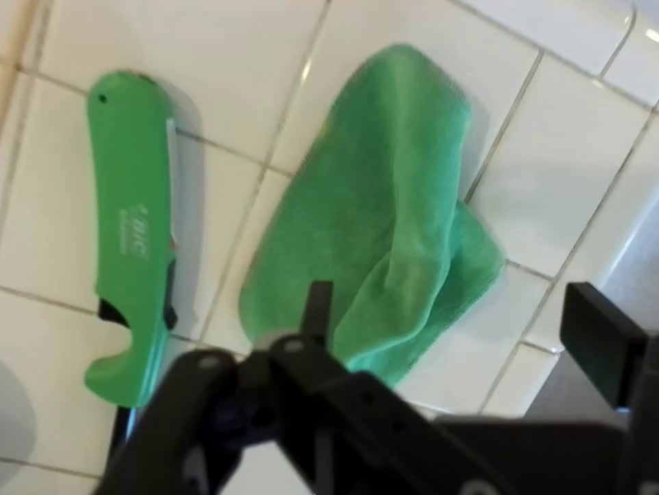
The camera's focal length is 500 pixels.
(1) Tell me the distance between the camera and the point at column 585, row 332. I need it in centimetres.
Solution: 14.5
(2) Locate the lighter with one point.
Solution: column 130, row 221
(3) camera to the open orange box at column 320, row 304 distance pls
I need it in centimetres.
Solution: open orange box not found
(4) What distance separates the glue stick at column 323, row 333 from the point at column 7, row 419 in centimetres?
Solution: no glue stick in view
(5) How far is the point at column 143, row 27 from me, looking through this camera in centimetres?
Solution: 23.7
(6) Does this frame include the towel?
Solution: yes
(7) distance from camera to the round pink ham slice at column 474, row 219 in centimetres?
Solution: can't see any round pink ham slice
